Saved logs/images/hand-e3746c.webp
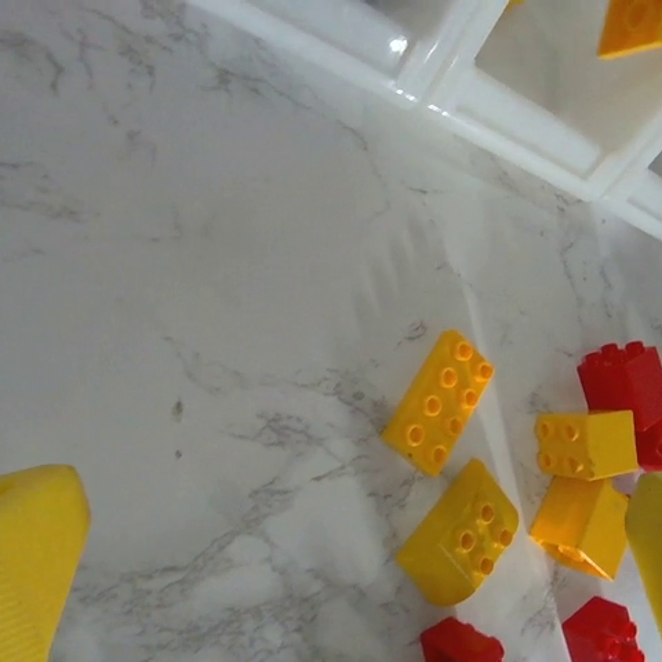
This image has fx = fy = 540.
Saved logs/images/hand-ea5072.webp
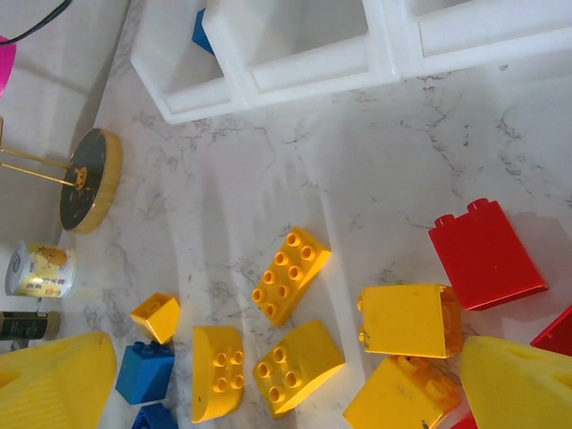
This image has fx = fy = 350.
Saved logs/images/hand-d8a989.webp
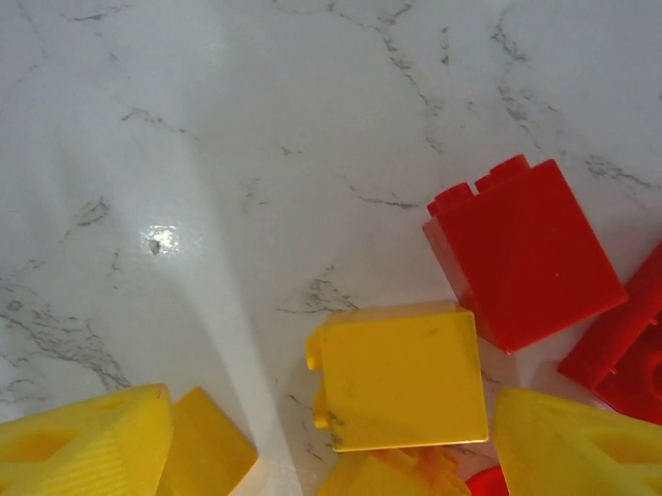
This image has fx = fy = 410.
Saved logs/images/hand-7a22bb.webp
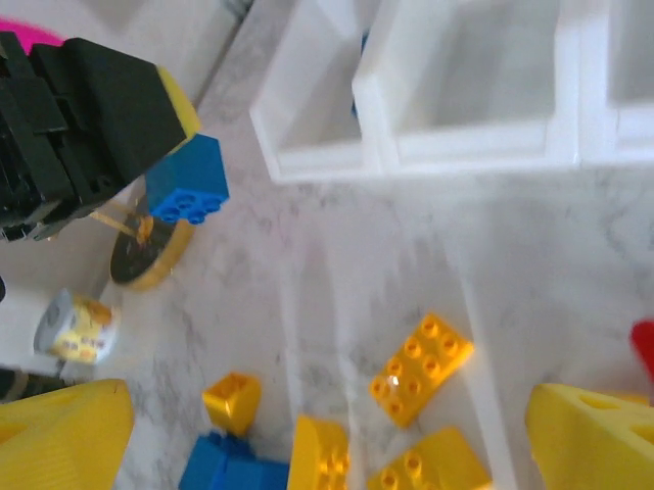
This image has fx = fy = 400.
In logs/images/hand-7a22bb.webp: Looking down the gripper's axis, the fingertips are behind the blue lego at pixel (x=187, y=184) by 12.8 cm.
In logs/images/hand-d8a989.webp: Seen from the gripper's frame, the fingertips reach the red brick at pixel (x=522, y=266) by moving 4.6 cm to the right, 2.7 cm up and 1.8 cm forward.
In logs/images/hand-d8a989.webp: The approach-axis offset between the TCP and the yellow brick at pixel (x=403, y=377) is 0.8 cm.
